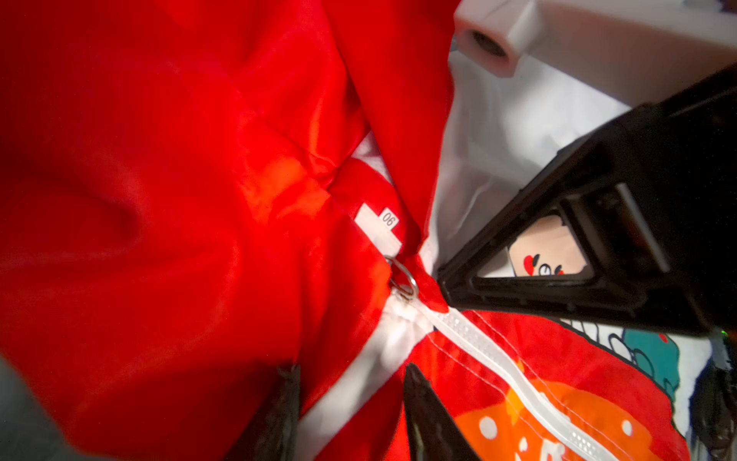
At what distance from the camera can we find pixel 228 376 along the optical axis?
0.091 metres

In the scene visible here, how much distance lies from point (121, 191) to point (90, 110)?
25 millimetres

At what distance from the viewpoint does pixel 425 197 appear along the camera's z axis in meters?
0.117

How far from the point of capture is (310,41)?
0.108m

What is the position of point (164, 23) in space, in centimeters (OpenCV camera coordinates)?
(-6.8, -6.8, 9.0)

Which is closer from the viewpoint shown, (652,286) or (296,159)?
(652,286)

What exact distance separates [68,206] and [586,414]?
26.8cm

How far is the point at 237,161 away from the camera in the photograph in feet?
0.320

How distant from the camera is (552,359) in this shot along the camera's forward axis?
0.156 metres

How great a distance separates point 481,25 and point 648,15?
45mm

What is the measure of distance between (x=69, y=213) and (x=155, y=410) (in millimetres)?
63

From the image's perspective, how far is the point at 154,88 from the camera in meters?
0.087

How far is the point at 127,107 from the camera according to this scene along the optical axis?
0.273 feet

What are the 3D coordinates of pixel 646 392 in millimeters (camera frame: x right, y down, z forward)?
(208, 108, 185)

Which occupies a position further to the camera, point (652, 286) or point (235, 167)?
point (235, 167)

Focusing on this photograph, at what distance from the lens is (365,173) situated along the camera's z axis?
0.383 feet

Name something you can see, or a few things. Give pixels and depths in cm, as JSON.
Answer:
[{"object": "white zipper", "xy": [498, 359], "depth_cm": 13.6}]

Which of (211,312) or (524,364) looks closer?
(211,312)
